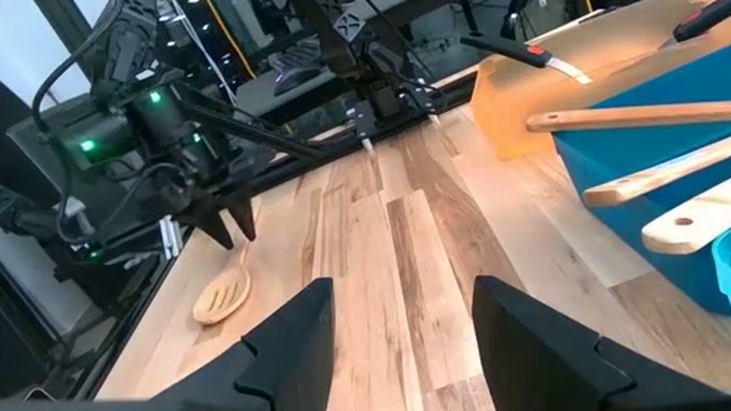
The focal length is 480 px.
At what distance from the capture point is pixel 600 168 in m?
0.31

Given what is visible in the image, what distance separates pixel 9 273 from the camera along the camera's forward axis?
274.5 cm

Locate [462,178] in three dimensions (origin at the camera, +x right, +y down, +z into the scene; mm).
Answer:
(106, -29, 525)

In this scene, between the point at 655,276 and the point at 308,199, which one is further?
the point at 308,199

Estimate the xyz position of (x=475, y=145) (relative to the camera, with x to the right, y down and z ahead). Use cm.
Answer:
(13.5, -7.4, 58.9)

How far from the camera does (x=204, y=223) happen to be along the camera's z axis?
57.3 centimetres

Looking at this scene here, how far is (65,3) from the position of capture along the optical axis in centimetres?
66.7

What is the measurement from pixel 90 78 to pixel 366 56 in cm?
35.9

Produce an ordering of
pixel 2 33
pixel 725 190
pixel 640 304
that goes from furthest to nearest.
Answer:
pixel 2 33, pixel 640 304, pixel 725 190

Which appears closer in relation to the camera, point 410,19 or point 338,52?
point 338,52

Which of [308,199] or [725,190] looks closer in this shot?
[725,190]

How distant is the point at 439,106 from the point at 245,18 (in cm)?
335.1

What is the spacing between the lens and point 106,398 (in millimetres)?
447

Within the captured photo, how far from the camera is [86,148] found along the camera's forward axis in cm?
47.0

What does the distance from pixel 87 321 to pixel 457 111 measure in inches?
126.79

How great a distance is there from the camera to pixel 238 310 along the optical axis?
0.48m

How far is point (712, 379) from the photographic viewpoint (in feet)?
0.74

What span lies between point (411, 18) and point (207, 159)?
797mm

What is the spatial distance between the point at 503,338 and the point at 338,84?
1.12m

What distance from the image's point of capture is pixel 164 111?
0.49 metres

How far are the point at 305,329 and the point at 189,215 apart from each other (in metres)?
0.53

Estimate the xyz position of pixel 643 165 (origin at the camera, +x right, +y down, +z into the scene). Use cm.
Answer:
(23.4, -3.4, 39.8)

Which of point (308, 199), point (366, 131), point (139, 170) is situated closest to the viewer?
point (139, 170)
